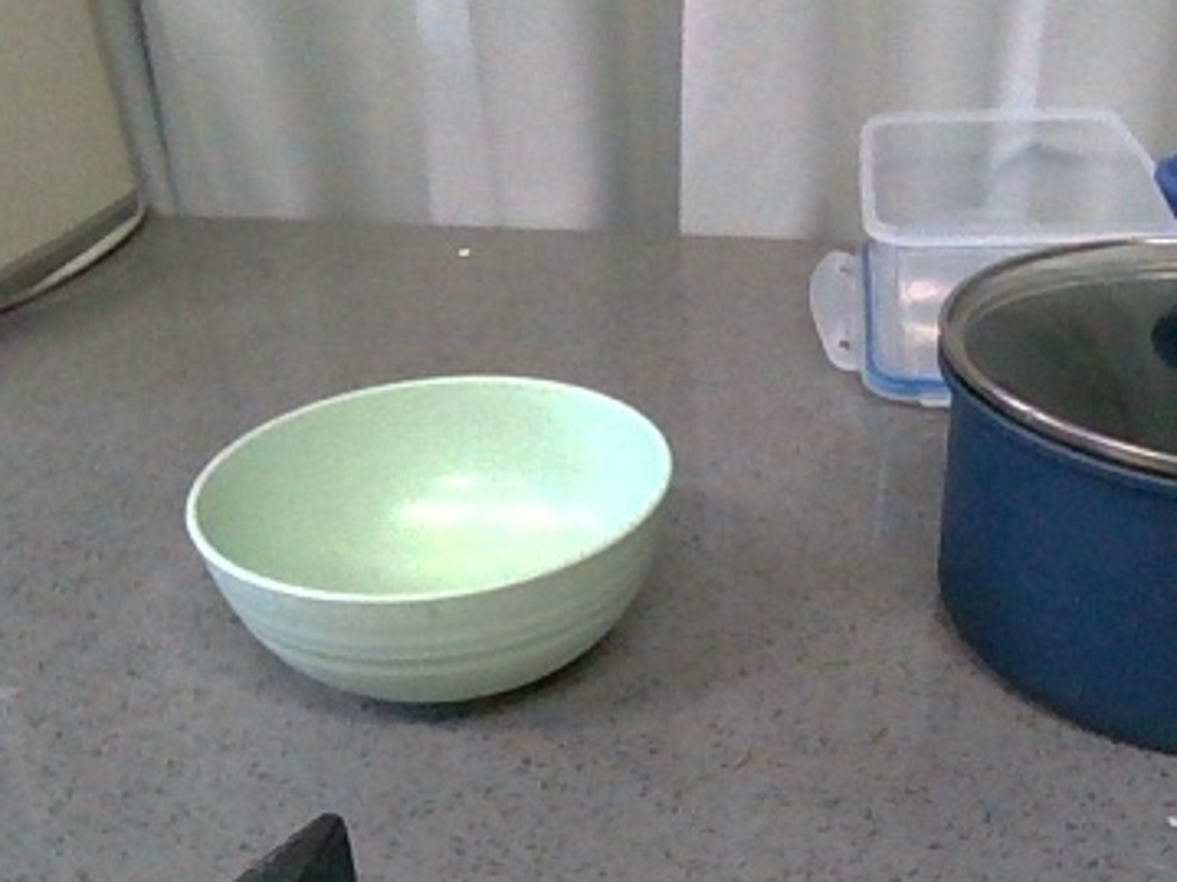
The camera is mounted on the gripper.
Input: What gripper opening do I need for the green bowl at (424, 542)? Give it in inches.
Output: 4.7 inches
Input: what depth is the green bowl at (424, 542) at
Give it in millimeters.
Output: 416 millimeters
